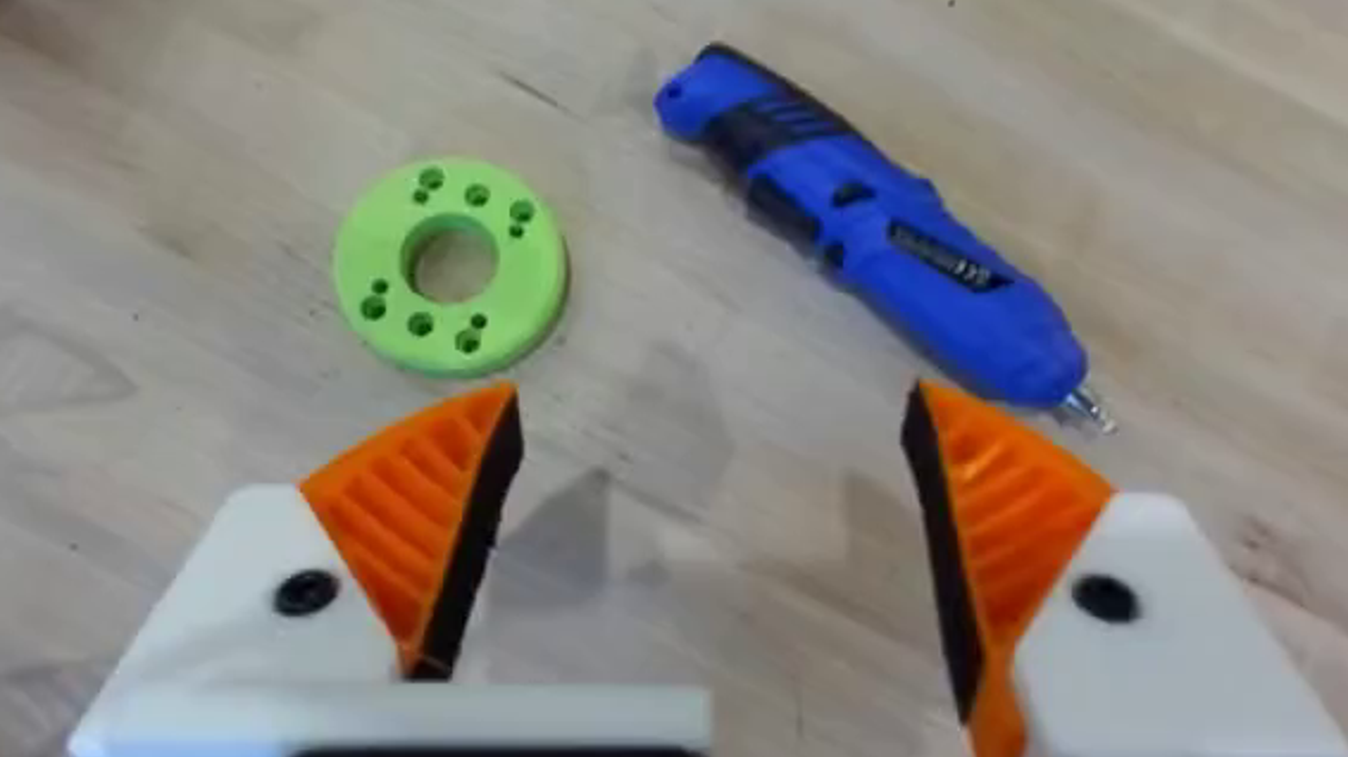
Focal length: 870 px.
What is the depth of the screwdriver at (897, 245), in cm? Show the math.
Physical size ≈ 23.5 cm
Edges: (683, 66), (1111, 423)
Size in the image = √((1111 − 683)² + (423 − 66)²) = 557 px
Depth = focal length × physical size / size in the image = 870 × 23.5 / 557 = 36.7 cm
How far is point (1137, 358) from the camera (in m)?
0.381
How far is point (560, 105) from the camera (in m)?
0.383
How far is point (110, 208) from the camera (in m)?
0.354
